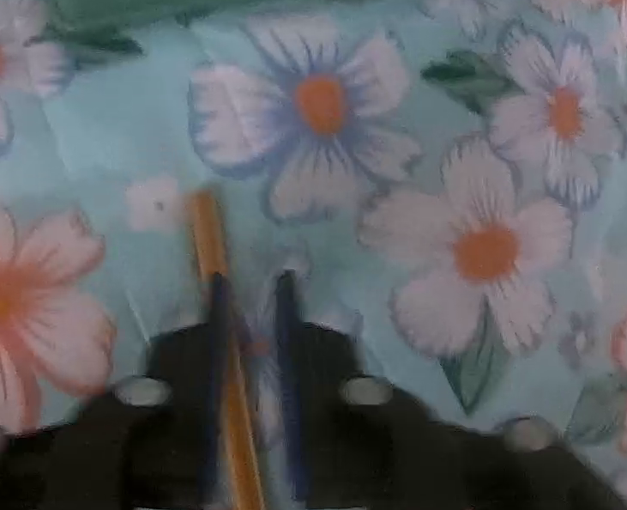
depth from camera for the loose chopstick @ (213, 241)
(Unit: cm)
Looking through the camera, the loose chopstick @ (213, 241) is about 12.7 centimeters away.
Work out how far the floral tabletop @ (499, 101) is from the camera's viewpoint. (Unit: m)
In this image, the depth of the floral tabletop @ (499, 101) is roughly 0.155 meters.
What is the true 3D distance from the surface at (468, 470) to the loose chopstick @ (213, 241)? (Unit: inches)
The Euclidean distance from the surface at (468, 470) to the loose chopstick @ (213, 241) measures 3.1 inches.
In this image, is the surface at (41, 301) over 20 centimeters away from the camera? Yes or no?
No.
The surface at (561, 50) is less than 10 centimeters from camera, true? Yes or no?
No.
